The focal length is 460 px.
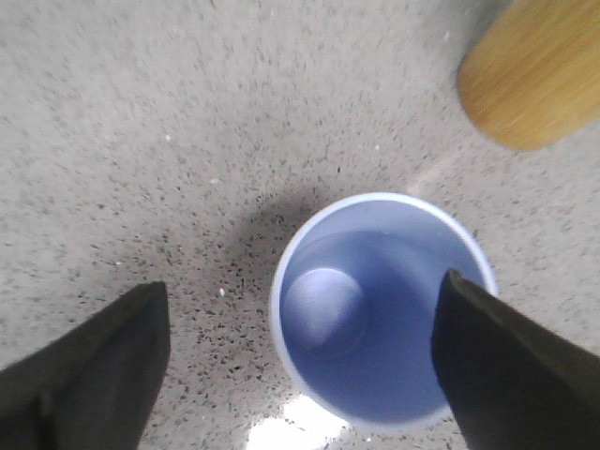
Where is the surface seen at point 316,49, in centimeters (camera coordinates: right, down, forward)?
(1.0, -9.9, 29.3)

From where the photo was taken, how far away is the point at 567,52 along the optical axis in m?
0.204

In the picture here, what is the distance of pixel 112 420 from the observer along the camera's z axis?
0.082m

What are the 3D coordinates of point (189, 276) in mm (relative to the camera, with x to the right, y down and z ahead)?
(-60, 39, 248)

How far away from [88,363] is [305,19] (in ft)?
0.879

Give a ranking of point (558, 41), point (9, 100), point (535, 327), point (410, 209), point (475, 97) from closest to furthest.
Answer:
point (535, 327) < point (410, 209) < point (558, 41) < point (9, 100) < point (475, 97)

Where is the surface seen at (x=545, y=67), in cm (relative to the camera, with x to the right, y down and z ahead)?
(11.5, -6.5, 21.8)

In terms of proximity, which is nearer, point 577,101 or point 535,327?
point 535,327

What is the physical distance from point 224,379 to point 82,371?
0.177 m

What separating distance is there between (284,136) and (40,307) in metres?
0.159

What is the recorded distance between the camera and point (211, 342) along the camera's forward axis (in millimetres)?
241

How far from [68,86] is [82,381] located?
234mm

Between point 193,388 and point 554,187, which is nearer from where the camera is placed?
point 193,388

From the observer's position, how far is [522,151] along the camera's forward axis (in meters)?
0.294

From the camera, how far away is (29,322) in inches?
9.10

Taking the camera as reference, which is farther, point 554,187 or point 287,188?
point 554,187

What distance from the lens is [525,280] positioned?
0.911ft

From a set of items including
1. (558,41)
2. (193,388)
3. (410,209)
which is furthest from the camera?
(193,388)

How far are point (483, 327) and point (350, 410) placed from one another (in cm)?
7.6

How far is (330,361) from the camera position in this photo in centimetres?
23.6

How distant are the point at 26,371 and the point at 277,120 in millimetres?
223

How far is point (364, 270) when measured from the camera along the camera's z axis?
24.4 centimetres

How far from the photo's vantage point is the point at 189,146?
0.265m
